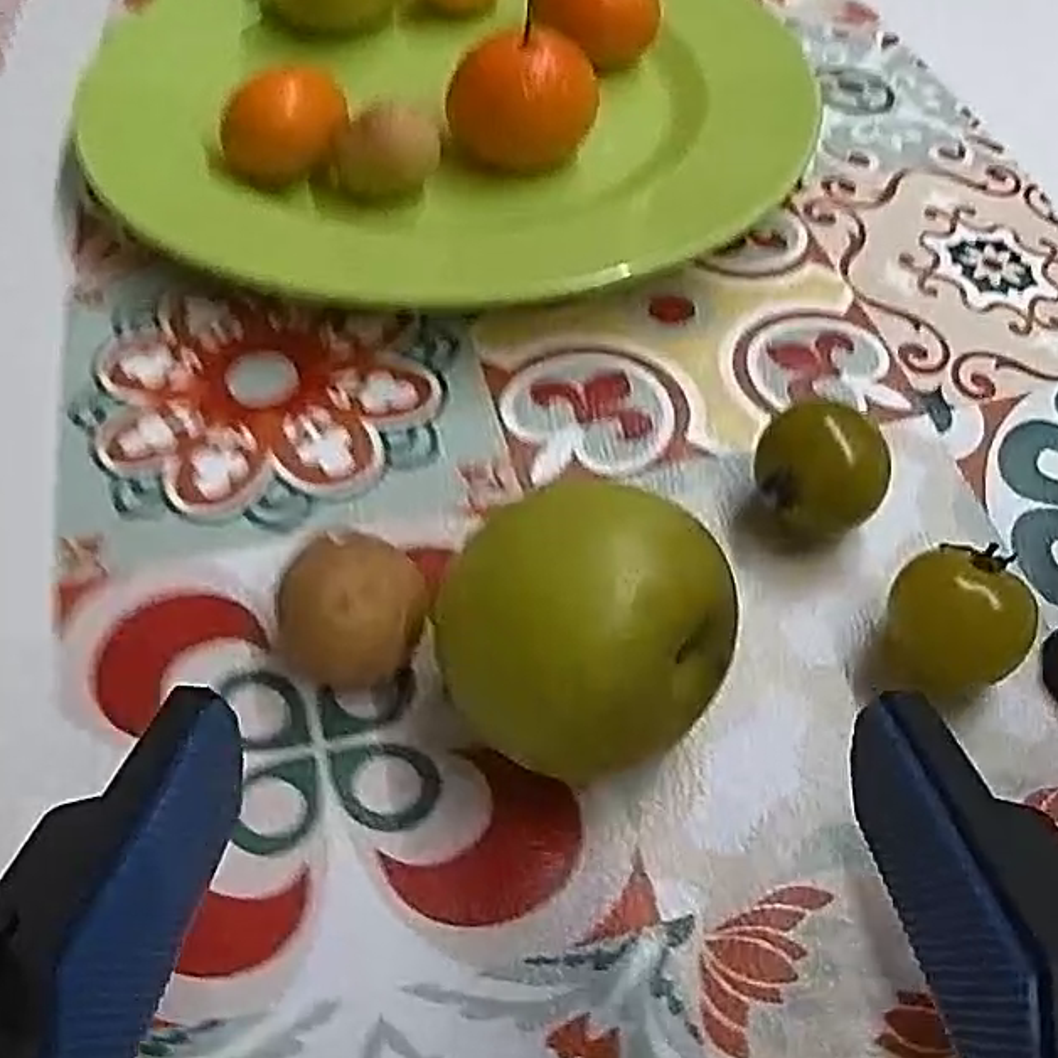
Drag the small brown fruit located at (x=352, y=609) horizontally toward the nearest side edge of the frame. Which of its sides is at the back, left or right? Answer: right
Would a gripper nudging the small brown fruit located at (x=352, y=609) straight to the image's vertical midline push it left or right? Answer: right
